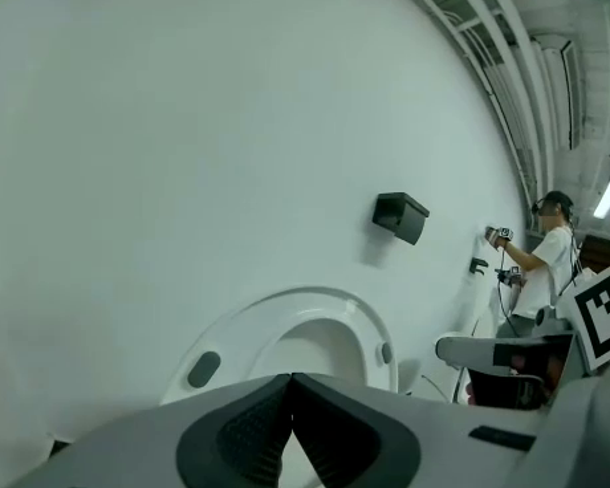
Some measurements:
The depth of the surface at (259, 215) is 473 millimetres.
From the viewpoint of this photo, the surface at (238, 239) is 453 millimetres away.
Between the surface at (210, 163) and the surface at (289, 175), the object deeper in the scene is the surface at (289, 175).
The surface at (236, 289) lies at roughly 460 millimetres from the camera.
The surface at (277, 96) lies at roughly 455 millimetres from the camera.
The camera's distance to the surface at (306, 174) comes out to 523 millimetres.
